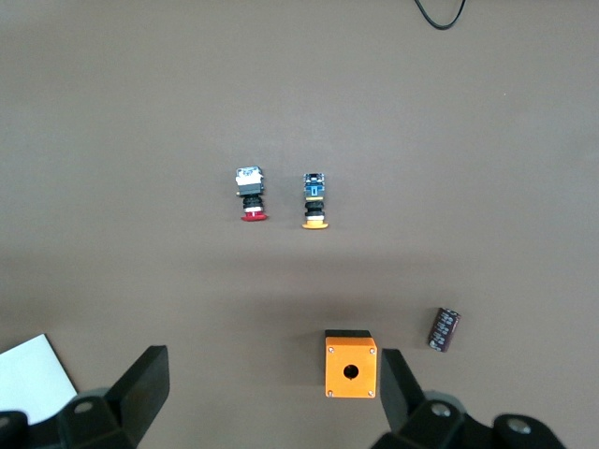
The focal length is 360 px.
closer to camera: the orange box at (x=351, y=365) or the spot at (x=80, y=405)? Answer in a sentence. Answer: The spot at (x=80, y=405) sits closer.
Is the spot at (x=530, y=382) less than 10 in out from the lens? True or false? Answer: false
Compute the depth of the spot at (x=230, y=24) in camera coordinates. Tell me briefly. Answer: About 21 in.
Any idea how far the spot at (x=495, y=75) is from the orange box at (x=351, y=365)? Tell me briefly. Answer: About 19 in, straight-line.
Distance between the spot at (x=230, y=24) and the spot at (x=24, y=245) please
Tell me briefly. Answer: ~19 in
Taking 35 in as the threshold, is the spot at (x=24, y=245) beyond it from the camera? True or false? Answer: false
I'm wondering how far the spot at (x=80, y=405) is from the spot at (x=504, y=349). Tell me briefly. Answer: Around 24 in.
